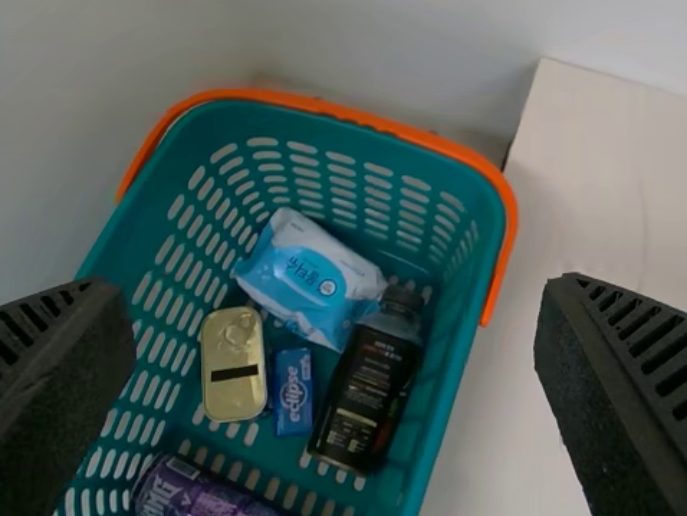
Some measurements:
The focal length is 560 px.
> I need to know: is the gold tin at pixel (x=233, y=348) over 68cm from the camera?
No
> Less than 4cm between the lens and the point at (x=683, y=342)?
No
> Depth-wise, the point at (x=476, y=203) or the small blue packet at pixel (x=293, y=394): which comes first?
The point at (x=476, y=203)
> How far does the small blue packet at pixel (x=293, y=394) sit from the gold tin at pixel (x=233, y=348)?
6.9cm
